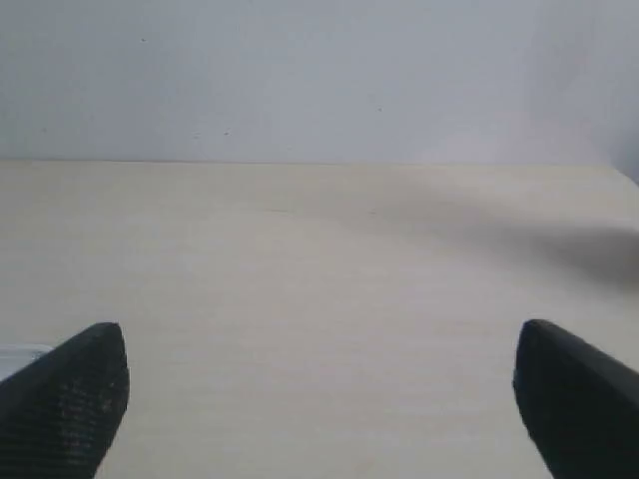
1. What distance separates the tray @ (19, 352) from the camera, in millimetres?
Around 366 millimetres.
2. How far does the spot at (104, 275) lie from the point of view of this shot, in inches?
Around 18.0 inches.
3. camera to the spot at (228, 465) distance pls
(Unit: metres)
Around 0.298 metres.
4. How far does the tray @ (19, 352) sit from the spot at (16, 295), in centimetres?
Around 8.2 centimetres.
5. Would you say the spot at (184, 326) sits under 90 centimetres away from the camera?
Yes.
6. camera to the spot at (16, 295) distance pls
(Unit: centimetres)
Around 42.9 centimetres.
